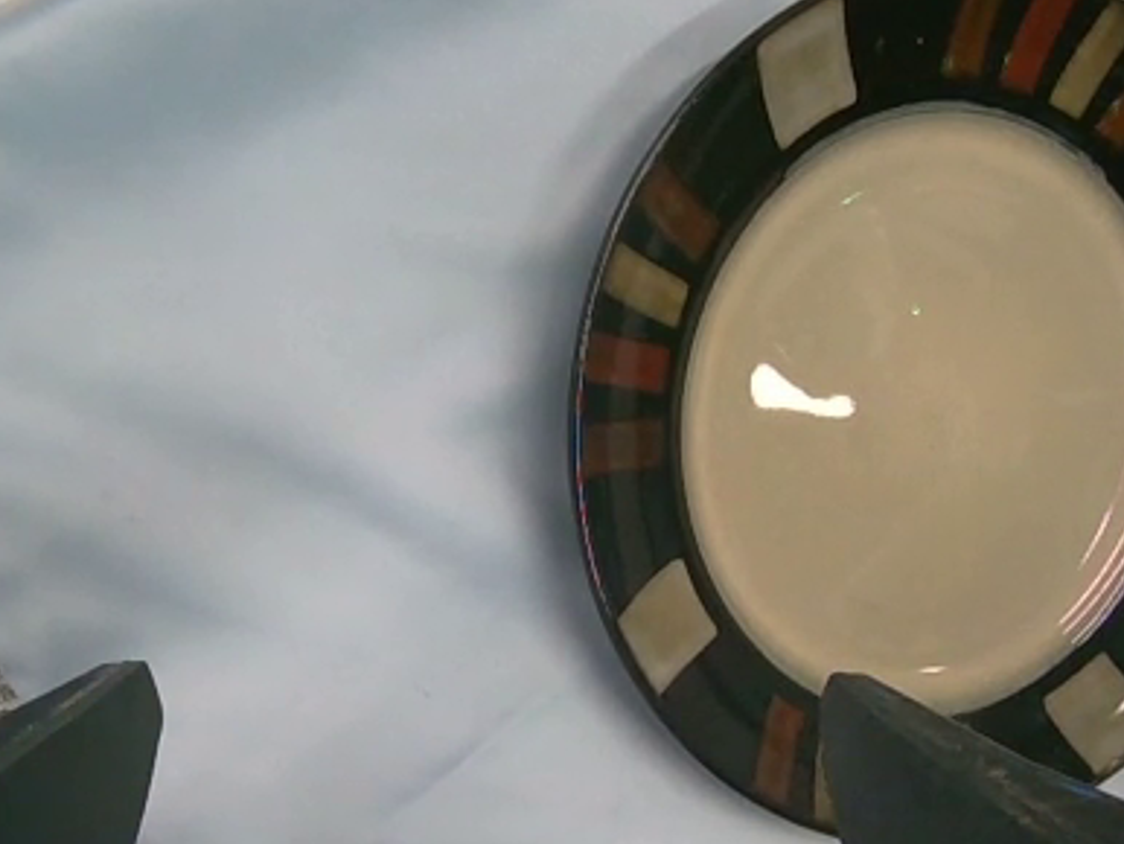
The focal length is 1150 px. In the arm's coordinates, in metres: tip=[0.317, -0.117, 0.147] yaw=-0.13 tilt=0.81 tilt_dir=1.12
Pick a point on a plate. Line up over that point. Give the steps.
Plate: pixel (936, 400)
Spot straight below the gripper: (319, 573)
Offset right in the image ~ 0.162 m
Offset up in the image ~ 0.041 m
Image right, in the arm's axes = (cos(yaw), sin(yaw)) = (cos(-0.13), sin(-0.13)) = (0.992, -0.130)
Image up, in the arm's axes = (-sin(yaw), cos(yaw)) = (0.130, 0.992)
Move = offset right * image right + offset up * image up = 0.162 * (0.992, -0.130) + 0.041 * (0.130, 0.992) = (0.166, 0.020) m
Goal = tip + move = (0.317, -0.117) + (0.166, 0.020) = (0.483, -0.097) m
Length of the move = sqrt(0.166**2 + 0.020**2) = 0.167 m
Lined up already (within 0.02 m)? 0.167 >= 0.02, so no
